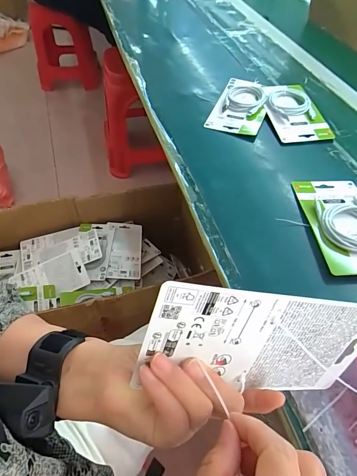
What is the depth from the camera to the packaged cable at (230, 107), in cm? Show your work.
Edge pixels: (216, 103), (265, 114)
Physical span across the line of sight ≈ 10.0 cm
Span in pixels = √((265 − 216)² + (114 − 103)²) = 50 px
Focal length ≈ 320 px
Depth = focal length × physical span / span in pixels = 320 × 10.0 / 50 = 64.0 cm
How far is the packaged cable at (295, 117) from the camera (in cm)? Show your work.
Edge pixels: (263, 88), (334, 138)
Physical span across the line of sight ≈ 16.8 cm
Span in pixels = √((334 − 263)² + (138 − 88)²) = 87 px
Depth = focal length × physical span / span in pixels = 320 × 16.8 / 87 = 61.8 cm
